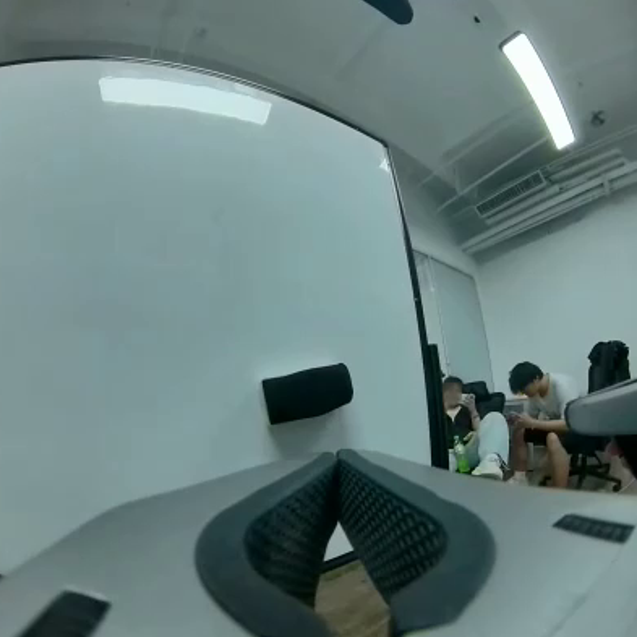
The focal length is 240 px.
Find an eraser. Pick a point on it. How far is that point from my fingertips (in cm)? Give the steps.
Where the fingertips would meet: pixel (355, 440), depth: about 11.0 cm
Eraser: pixel (307, 393), depth: about 27.0 cm
Forward = object depth - fingertip depth = 27.0 - 11.0 = 16.0 cm
Right of the fingertips: about -4.3 cm
Down from the fingertips: about 2.0 cm
Total distance = sqrt(forward^2 + right^2 + down^2) = sqrt(16.0^2 + (-4.3)^2 + 2.0^2) = 16.7 cm
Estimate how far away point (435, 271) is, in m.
2.671
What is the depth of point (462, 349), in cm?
260.3
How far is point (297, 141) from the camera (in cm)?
40.3
